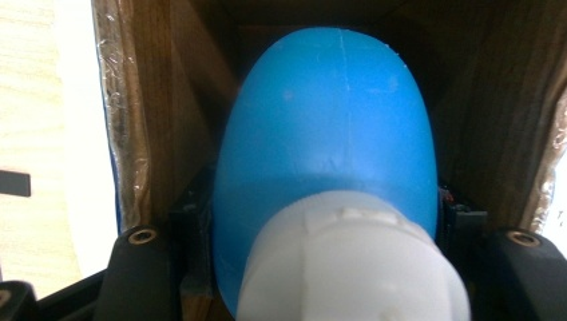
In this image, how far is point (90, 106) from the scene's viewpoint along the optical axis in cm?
22.7

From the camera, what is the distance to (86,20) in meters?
0.21

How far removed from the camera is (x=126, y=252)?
0.213 feet

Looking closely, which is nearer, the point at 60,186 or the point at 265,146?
the point at 265,146

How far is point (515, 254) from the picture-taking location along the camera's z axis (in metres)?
0.06

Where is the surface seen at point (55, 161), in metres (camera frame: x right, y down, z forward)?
(-0.197, 0.000, 0.248)

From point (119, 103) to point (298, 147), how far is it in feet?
0.13

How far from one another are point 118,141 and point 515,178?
8.6 cm

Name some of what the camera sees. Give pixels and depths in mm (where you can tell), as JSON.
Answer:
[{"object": "blue bottle", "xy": [328, 134], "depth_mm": 70}, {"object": "white cap", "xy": [351, 266]}]

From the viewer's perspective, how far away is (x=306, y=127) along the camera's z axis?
0.07 meters

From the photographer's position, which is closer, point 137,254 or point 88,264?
point 137,254

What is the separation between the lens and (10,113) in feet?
0.79

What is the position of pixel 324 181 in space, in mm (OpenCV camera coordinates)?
(10, 5, 70)

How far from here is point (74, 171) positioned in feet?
0.79

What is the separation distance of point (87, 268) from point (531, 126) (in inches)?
12.32

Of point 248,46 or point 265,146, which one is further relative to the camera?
point 248,46

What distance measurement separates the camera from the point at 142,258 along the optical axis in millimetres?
63

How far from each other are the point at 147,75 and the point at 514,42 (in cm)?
9.0
